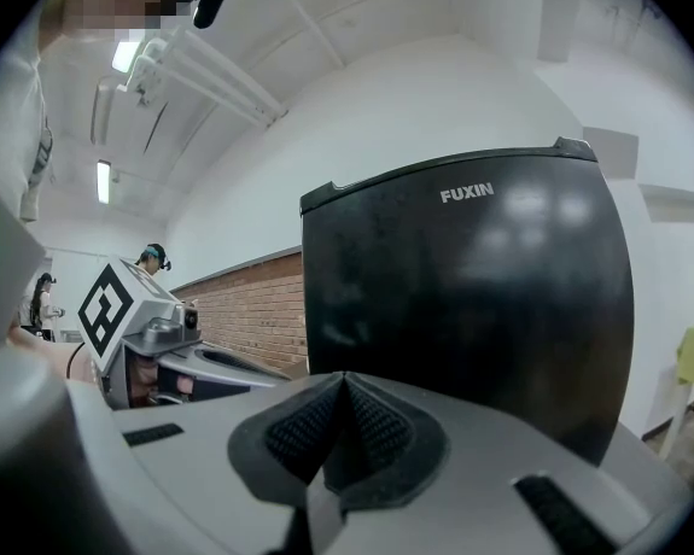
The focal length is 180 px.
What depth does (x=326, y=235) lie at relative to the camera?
203mm

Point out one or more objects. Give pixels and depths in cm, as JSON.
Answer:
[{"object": "fridge door", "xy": [474, 302], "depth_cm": 14.2}]

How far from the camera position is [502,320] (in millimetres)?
133

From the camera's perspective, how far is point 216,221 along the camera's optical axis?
1.65 metres

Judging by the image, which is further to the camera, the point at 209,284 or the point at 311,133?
the point at 209,284

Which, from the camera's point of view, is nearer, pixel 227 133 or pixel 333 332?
pixel 333 332

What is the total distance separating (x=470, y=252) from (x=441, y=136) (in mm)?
957

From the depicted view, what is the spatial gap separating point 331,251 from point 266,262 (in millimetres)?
1317

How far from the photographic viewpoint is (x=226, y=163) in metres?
1.74

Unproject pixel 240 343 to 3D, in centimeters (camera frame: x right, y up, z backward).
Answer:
(-97.5, -60.0, -147.2)

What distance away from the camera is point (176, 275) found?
2.31 metres

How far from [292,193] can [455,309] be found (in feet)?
4.04

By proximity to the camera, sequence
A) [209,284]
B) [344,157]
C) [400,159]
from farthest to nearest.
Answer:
[209,284] > [344,157] > [400,159]

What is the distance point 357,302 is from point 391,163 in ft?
2.99

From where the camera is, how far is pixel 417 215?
0.530 ft

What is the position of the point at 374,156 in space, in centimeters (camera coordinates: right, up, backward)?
(15.0, 65.4, -87.7)

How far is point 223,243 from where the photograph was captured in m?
1.51

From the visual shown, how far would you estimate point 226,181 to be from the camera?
1659 mm
